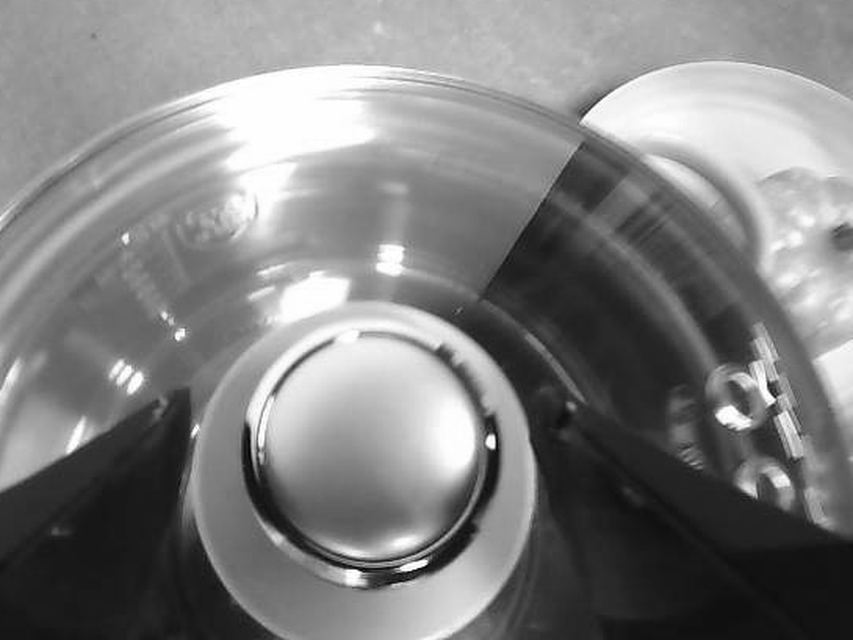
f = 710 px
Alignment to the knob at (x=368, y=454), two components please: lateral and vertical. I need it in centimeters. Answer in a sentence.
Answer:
I'd say 0.1 centimetres to the right and 0.4 centimetres down.
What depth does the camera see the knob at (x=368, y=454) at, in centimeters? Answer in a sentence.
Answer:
The camera is 12.6 centimetres from the knob at (x=368, y=454).
